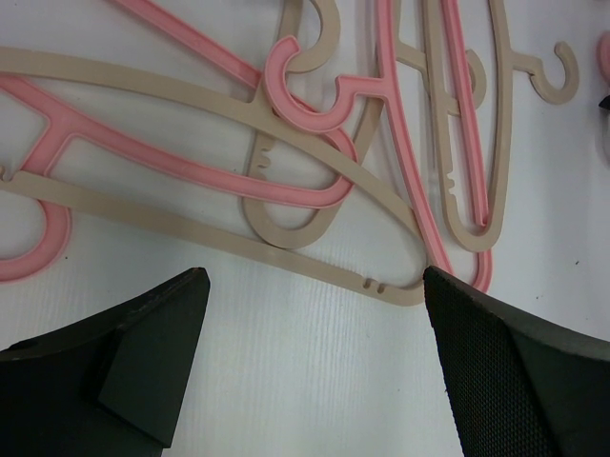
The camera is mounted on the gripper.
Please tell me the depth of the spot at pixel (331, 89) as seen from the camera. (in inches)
13.2 in
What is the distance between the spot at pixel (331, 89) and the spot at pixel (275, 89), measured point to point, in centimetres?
7.7 cm
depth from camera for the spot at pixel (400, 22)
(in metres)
0.364 m
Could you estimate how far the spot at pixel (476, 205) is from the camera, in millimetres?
376 mm
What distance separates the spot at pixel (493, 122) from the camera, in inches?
15.7 in
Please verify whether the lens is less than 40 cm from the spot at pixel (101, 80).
Yes
